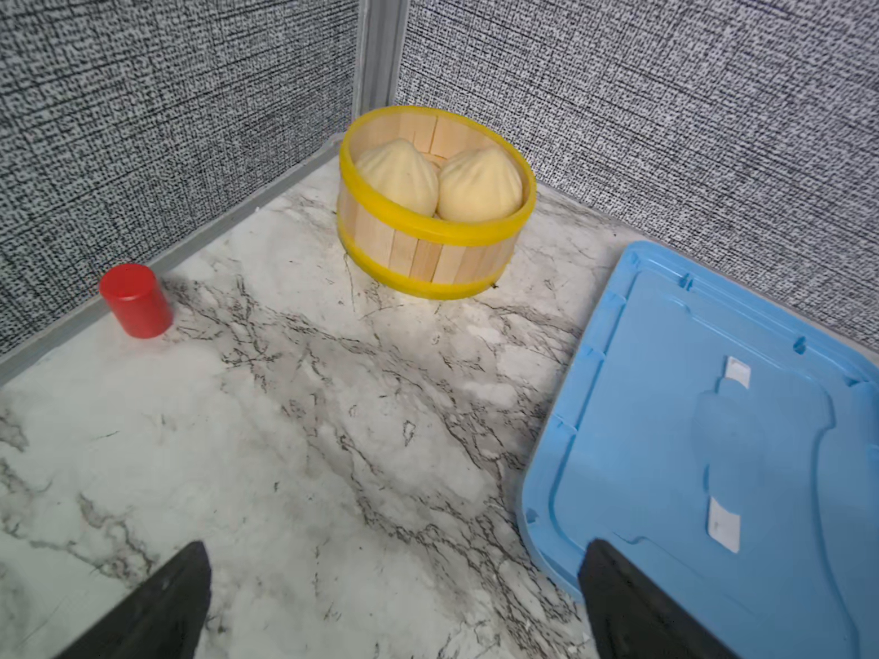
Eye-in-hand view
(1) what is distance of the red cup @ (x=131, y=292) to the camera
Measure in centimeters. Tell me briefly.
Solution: From the lens, the red cup @ (x=131, y=292) is about 22.2 centimeters away.
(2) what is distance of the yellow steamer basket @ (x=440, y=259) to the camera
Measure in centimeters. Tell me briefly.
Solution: From the lens, the yellow steamer basket @ (x=440, y=259) is about 28.1 centimeters away.
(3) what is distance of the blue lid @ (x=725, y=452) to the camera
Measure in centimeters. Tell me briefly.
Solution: From the lens, the blue lid @ (x=725, y=452) is about 26.9 centimeters away.
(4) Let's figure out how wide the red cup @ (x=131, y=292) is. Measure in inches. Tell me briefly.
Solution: Side to side, the width of the red cup @ (x=131, y=292) is about 1.2 inches.
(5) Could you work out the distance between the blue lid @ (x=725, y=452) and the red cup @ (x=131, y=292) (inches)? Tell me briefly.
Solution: From the blue lid @ (x=725, y=452) to the red cup @ (x=131, y=292) it is 16.0 inches.
